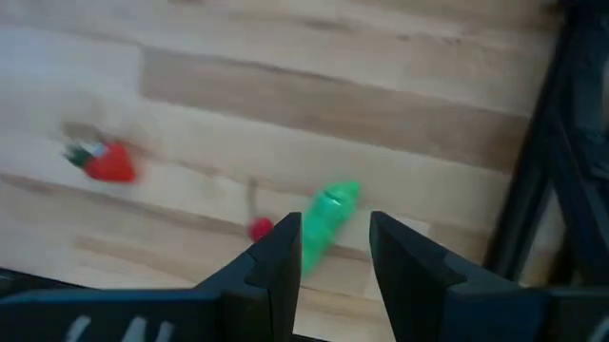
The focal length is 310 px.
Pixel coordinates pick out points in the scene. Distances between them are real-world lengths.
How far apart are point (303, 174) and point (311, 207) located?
1.17 inches

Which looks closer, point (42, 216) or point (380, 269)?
point (380, 269)

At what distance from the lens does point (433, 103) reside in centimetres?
24.0

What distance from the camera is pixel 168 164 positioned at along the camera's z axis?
25.8 cm

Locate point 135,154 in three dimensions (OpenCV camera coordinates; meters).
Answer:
(-0.145, -0.016, 0.257)

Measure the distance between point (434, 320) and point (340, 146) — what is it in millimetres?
195

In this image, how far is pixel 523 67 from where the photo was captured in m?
0.23

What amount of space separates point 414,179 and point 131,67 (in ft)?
0.80

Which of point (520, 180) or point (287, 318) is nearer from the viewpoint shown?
point (287, 318)

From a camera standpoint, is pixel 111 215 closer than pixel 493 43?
No

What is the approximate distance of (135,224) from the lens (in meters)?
0.27

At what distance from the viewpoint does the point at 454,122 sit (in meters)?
0.24

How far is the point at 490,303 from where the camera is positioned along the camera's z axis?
0.152ft

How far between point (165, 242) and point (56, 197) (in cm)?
10.5

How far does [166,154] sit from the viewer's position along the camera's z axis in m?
0.26

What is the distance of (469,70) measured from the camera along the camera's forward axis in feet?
0.77

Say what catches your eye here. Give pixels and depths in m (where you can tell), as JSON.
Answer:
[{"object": "strawberry", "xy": [108, 161], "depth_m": 0.238}, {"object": "red cherry", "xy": [259, 228]}, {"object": "black frame rail", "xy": [561, 142]}, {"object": "green pepper", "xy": [325, 223], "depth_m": 0.237}]

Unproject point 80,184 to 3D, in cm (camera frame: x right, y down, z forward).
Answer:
(-19.9, 1.0, 26.7)
